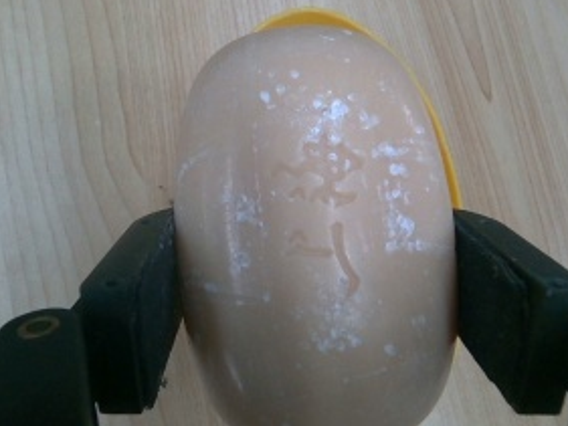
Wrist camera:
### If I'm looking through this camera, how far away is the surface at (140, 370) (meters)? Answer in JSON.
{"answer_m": 0.068}

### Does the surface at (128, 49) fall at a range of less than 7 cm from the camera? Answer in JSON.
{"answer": false}

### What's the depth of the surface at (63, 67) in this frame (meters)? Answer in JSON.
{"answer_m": 0.180}

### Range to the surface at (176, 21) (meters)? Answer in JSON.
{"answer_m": 0.188}

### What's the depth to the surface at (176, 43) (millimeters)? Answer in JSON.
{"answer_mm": 186}

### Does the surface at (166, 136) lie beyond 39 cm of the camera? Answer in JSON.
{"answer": false}

